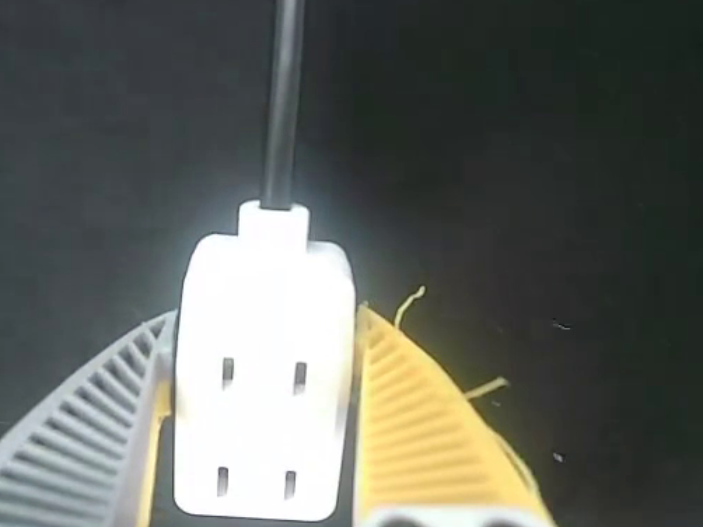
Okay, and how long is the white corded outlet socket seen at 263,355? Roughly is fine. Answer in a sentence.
The span of the white corded outlet socket seen at 263,355 along its longest direction is 61 mm.
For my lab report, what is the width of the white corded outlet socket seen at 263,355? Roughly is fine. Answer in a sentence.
Measured across, the white corded outlet socket seen at 263,355 comes to 32 mm.
